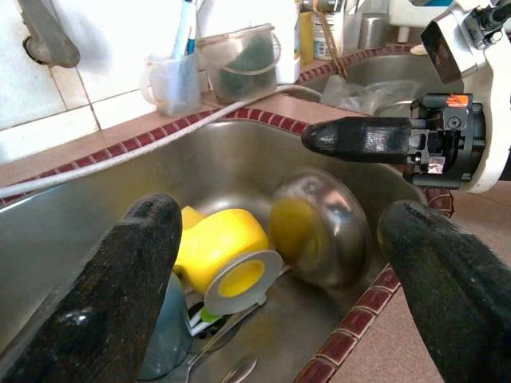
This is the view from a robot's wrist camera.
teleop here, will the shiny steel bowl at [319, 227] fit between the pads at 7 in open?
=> Yes.
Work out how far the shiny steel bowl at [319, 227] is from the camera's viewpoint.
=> About 0.312 m.
